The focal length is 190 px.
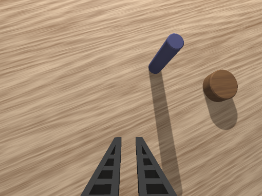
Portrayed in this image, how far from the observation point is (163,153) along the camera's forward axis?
255mm

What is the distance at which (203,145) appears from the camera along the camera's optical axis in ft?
0.881

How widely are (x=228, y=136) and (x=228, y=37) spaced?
6.55 inches

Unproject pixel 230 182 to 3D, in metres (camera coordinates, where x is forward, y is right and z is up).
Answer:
(0.263, 0.144, -0.123)

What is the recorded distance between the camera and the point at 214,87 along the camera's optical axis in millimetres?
269

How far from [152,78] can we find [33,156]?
18.9cm

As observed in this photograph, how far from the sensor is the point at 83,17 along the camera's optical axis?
0.279 m

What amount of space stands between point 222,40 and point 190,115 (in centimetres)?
14.3

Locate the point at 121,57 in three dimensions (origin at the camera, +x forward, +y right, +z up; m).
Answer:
(0.276, -0.014, 0.059)

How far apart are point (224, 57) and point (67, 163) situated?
11.26 inches

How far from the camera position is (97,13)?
28.5 centimetres

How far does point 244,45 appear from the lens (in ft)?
1.054

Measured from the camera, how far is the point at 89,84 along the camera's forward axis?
258 mm

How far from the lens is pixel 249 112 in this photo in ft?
0.966

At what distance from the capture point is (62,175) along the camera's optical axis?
22.6cm

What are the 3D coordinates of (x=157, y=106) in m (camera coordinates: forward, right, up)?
(0.269, 0.039, -0.012)

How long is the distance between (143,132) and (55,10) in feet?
0.699
